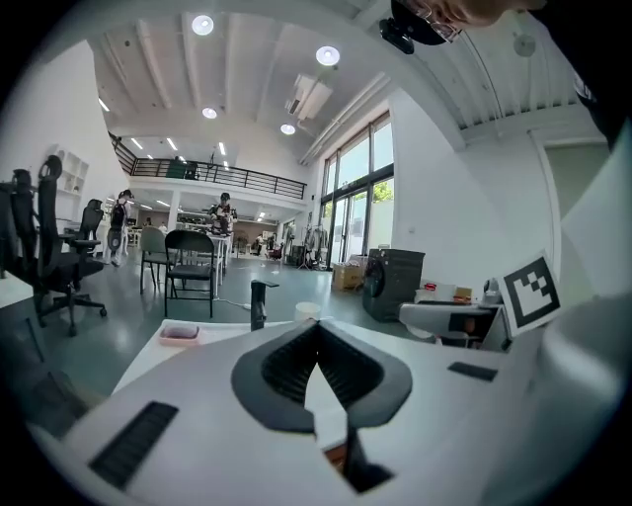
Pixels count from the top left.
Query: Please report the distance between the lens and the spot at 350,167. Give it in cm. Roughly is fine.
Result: 421 cm
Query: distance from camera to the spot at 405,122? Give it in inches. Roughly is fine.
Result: 82 in
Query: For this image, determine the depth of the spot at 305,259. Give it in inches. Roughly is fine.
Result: 186 in
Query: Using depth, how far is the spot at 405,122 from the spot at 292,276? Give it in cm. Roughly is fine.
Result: 407 cm
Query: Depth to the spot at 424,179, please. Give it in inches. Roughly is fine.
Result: 75 in
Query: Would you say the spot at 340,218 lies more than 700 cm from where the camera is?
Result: no
